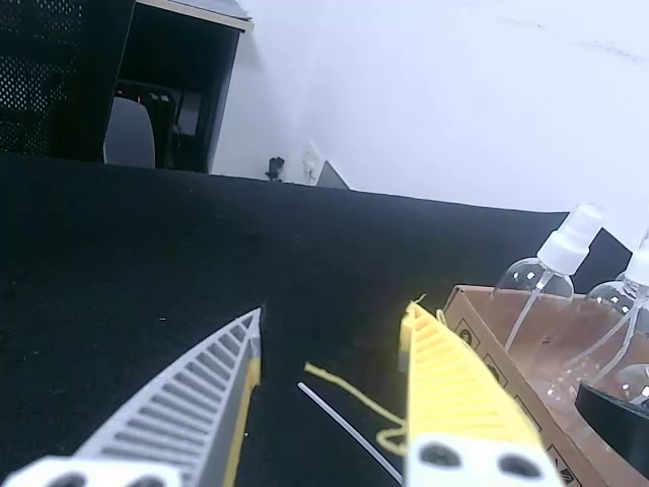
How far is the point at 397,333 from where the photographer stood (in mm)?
358

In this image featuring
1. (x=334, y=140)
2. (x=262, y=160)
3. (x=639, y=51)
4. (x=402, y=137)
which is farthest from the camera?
(x=262, y=160)

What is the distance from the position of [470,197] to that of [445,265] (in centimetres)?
59.1

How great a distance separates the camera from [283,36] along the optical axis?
183.6cm

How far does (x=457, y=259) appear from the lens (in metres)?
0.494

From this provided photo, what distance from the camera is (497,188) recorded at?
3.100 feet

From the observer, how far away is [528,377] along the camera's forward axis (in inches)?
13.77

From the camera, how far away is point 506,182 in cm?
92.3

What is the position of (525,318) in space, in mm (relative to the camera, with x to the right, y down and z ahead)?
(146, 54, 317)

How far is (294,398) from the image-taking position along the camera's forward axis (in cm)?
27.6

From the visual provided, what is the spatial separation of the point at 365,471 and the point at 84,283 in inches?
8.26

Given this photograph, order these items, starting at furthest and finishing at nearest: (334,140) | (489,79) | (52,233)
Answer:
(334,140)
(489,79)
(52,233)

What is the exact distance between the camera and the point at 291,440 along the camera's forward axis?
251 millimetres

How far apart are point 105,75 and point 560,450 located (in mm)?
464

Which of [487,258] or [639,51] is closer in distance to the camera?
[487,258]

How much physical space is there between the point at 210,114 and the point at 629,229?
5.445ft

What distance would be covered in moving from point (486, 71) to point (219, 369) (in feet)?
3.466

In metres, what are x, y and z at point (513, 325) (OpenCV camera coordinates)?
(0.142, 0.060, 0.326)

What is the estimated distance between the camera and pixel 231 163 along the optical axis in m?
2.149

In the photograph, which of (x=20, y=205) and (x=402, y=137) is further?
(x=402, y=137)

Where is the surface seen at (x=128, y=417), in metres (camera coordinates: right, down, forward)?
(-0.034, 0.032, 0.085)

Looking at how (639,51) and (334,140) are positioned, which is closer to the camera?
(639,51)

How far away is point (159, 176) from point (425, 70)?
3.087 feet
